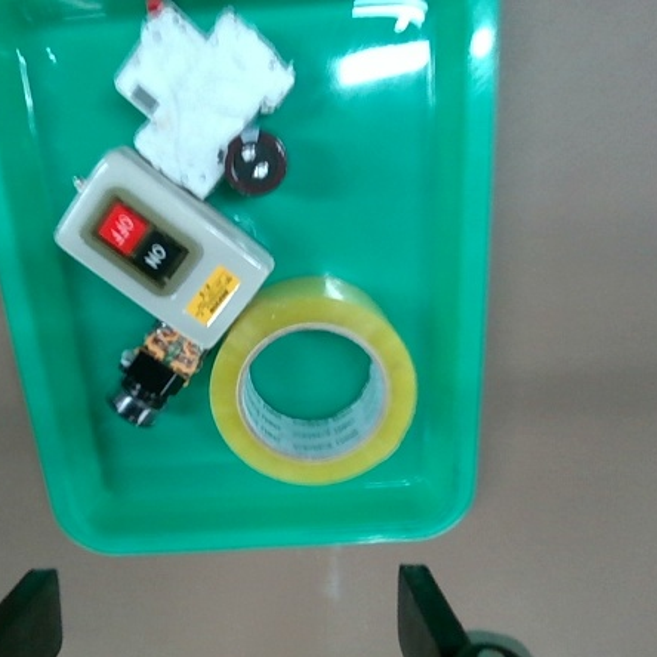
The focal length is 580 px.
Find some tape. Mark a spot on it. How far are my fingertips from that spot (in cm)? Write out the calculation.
Where the fingertips would meet: at (232, 578), depth ≈ 16.4 cm
Tape: at (330, 450), depth ≈ 33.2 cm
Ahead = object depth - fingertip depth = 33.2 - 16.4 = 16.8 cm
Right of the fingertips ≈ 4.6 cm
Down from the fingertips ≈ -1.1 cm
Distance = √(ahead² + right² + down²) = √(16.8² + 4.6² + (-1.1)²) = 17.5 cm
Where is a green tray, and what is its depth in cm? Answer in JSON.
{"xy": [379, 207], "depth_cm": 32.1}
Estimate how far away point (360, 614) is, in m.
0.424
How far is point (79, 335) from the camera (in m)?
0.347
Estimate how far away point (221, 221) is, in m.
0.293
